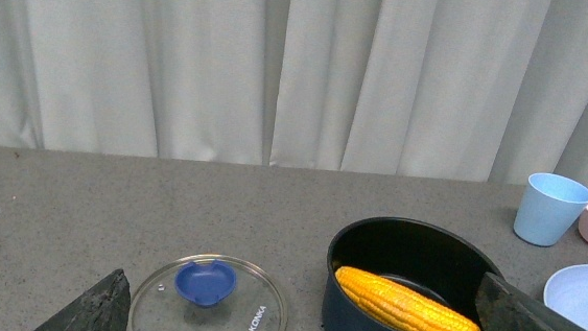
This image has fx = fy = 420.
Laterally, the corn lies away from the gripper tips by 10.9 centimeters to the right.
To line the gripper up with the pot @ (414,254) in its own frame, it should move 16.4 centimeters to the right and 21.4 centimeters down.
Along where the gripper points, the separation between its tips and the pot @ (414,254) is 30.5 centimeters.
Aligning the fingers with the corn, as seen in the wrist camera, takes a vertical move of 19.9 centimeters down.
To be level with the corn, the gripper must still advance 21.0 centimeters.
